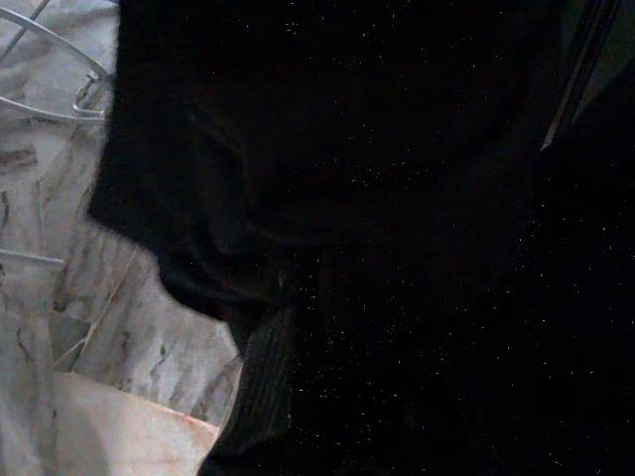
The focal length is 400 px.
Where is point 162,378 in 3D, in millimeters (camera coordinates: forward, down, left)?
(729, 263, 282)

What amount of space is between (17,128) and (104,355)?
610 mm

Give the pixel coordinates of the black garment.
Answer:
(397,219)

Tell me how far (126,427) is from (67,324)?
0.234m

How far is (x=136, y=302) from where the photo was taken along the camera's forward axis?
786 millimetres

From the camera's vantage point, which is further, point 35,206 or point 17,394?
point 35,206

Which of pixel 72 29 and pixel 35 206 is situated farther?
pixel 72 29

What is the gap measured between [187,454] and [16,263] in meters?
0.532

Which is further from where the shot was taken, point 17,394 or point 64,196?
point 64,196

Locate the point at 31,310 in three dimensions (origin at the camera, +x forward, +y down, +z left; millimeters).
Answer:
(788, 151, 564)

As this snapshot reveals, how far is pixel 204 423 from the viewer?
2.282 ft

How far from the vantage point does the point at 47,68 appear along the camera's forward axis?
1024mm

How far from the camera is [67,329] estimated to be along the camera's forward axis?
0.771 m

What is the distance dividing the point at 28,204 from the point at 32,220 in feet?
0.142

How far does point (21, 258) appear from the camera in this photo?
823 mm

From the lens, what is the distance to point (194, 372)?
73.0 cm

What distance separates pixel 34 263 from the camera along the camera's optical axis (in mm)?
821

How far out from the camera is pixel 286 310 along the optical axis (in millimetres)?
65
